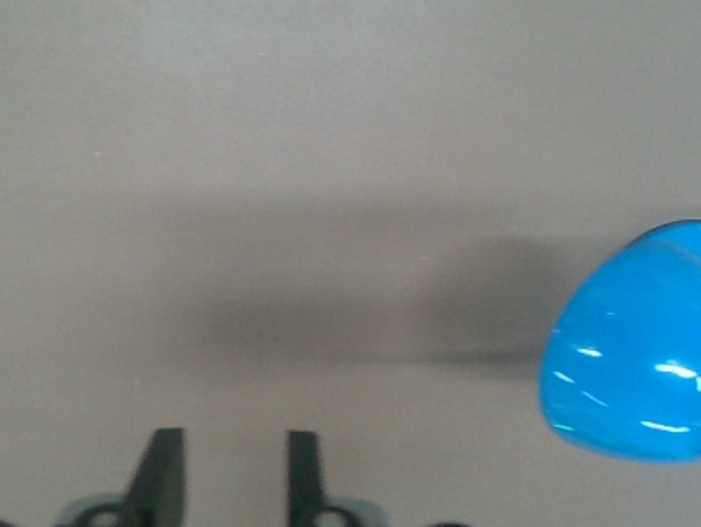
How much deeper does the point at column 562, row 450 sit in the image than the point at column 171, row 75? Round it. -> roughly 4 inches
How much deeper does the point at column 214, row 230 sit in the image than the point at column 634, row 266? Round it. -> roughly 7 inches
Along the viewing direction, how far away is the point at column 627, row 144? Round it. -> roughly 21 inches
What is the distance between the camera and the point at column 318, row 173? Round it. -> roughly 20 inches
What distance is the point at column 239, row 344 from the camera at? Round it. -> roughly 22 inches
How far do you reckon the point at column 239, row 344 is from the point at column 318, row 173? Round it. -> roughly 6 inches
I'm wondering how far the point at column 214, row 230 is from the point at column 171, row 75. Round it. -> roughly 5 inches
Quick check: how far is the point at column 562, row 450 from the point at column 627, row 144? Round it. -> roughly 10 inches
